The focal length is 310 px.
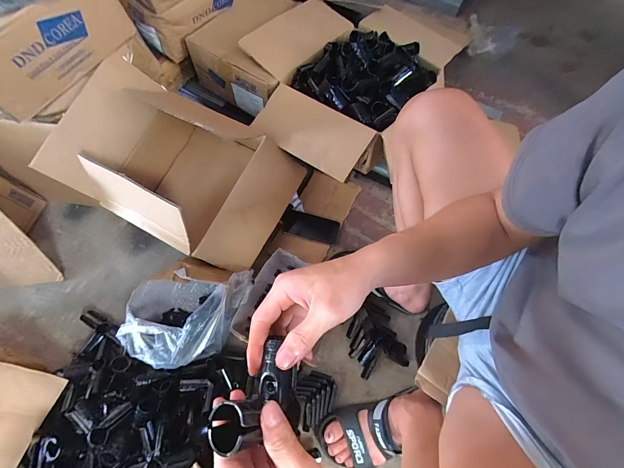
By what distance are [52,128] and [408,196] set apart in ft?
2.409

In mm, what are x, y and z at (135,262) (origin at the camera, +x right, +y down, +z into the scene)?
(-458, 74, 796)

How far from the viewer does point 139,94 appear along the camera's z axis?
0.696 metres

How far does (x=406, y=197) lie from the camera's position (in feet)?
1.710

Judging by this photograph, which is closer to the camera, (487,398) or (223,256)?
(487,398)

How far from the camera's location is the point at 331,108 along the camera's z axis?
0.703 meters

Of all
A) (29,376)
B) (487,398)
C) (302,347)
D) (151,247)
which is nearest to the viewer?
(302,347)

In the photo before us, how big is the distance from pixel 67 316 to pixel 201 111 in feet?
1.940

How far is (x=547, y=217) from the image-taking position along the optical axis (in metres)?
0.312

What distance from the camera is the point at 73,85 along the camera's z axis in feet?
2.170

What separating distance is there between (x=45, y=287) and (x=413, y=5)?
5.229 ft

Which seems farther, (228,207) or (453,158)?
(228,207)

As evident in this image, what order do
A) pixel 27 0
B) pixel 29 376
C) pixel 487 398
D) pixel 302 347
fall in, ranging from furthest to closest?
1. pixel 29 376
2. pixel 27 0
3. pixel 487 398
4. pixel 302 347

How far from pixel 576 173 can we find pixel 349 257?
21.0 cm

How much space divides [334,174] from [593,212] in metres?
0.456

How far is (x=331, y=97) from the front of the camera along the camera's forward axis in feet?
2.263

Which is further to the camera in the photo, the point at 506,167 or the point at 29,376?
the point at 29,376

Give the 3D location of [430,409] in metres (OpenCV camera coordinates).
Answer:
(0.215, 0.320, 0.558)

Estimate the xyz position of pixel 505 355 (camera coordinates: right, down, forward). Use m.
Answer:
(0.232, 0.146, 0.367)

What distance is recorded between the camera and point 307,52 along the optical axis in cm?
90.2

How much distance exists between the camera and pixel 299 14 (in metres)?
0.811

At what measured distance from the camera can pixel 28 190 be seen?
81.5cm

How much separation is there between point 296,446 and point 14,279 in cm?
90.5
